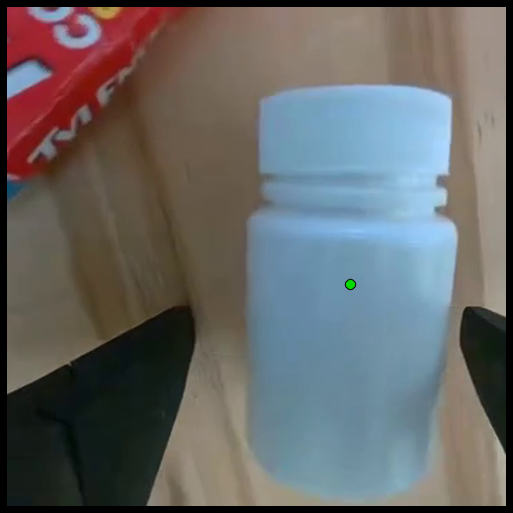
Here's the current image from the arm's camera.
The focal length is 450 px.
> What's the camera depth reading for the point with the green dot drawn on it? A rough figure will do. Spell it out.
eight centimetres
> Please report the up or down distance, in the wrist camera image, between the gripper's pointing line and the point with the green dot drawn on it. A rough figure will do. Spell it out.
two centimetres up
